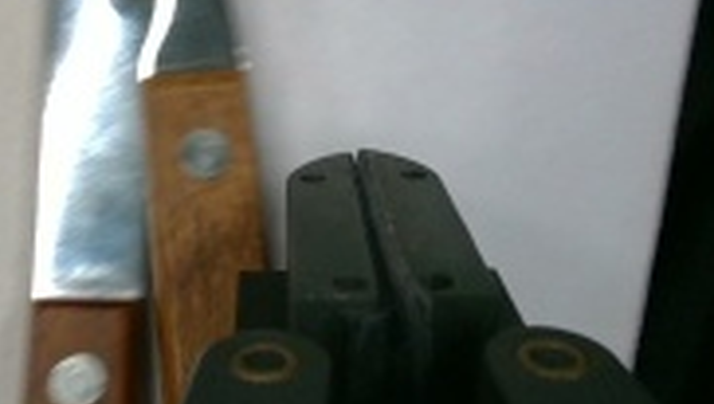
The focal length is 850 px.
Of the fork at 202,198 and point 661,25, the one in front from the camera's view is the fork at 202,198.
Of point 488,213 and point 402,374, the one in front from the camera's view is point 402,374.
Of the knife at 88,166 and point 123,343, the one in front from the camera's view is point 123,343.
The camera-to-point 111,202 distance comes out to 0.108 m.
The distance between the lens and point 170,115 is 0.109 m.
